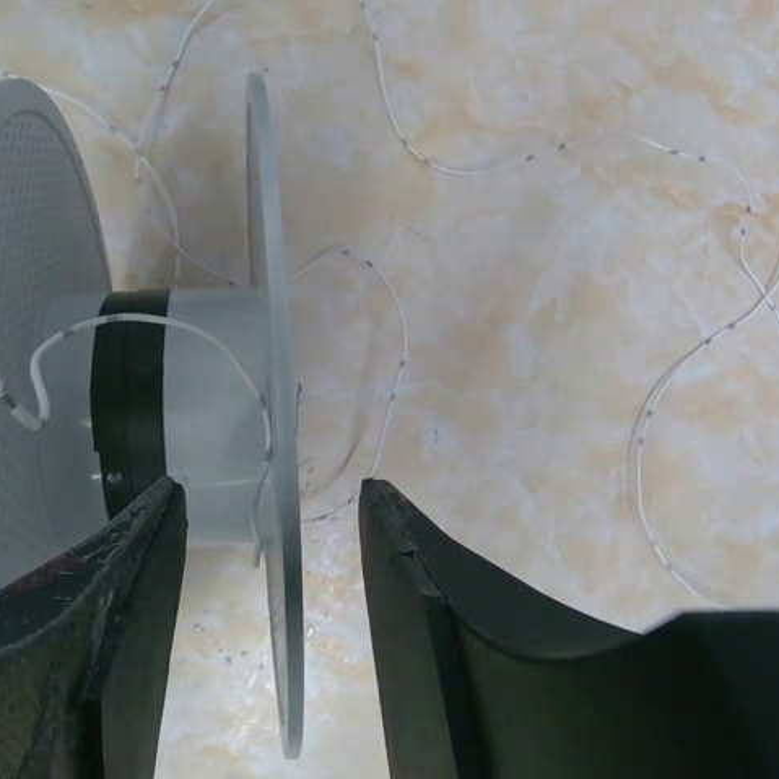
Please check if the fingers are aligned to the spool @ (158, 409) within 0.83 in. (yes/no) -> no
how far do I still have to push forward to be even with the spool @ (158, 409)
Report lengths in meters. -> about 0.035 m
